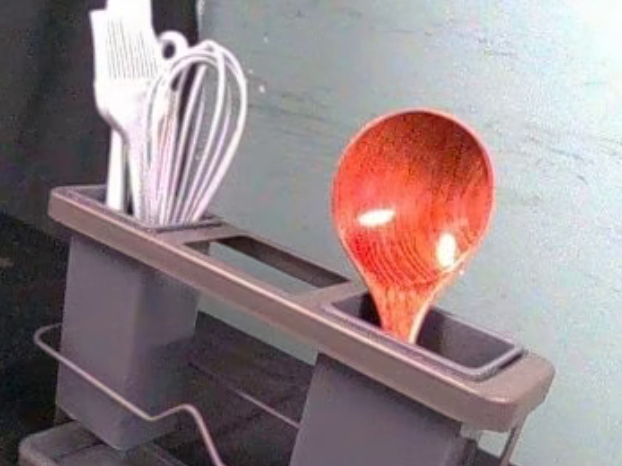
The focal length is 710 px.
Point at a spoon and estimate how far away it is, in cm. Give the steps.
Position in the image: (413, 189)
Endpoints: (360, 273), (460, 124)
Size in the image = sqrt((460 - 360)**2 + (273 - 124)**2) = 179 px
Actual size ~ 6.7 cm
Depth = focal length * actual size / size in the image = 710 * 6.7 / 179 = 26.6 cm
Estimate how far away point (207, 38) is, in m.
0.95
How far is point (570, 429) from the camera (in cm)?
76.4
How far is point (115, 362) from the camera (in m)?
0.35
